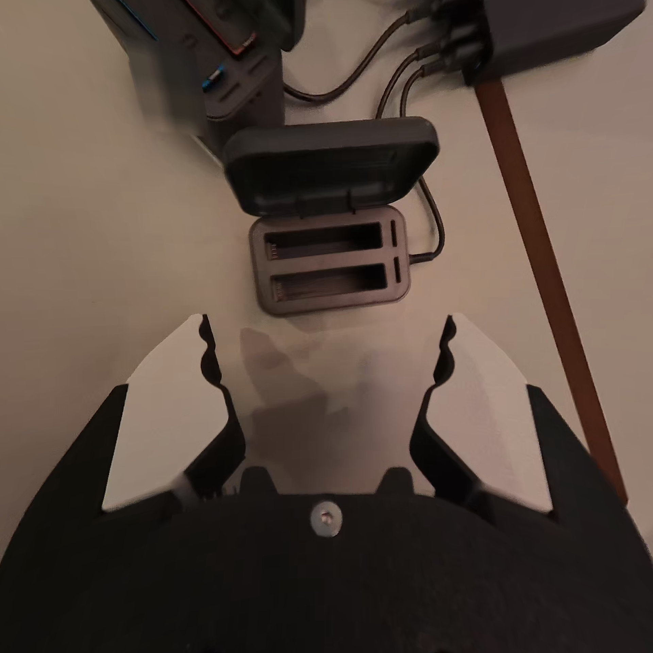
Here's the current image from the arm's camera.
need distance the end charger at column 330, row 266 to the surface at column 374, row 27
16.4 cm
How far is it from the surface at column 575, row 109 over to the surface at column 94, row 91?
30.6 cm
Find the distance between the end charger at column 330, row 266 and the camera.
13.1 cm
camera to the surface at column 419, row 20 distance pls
17.2 cm
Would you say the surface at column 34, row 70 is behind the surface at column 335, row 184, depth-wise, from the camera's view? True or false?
True
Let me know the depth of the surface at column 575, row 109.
18.8 cm
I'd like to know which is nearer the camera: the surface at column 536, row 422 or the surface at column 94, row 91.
The surface at column 536, row 422
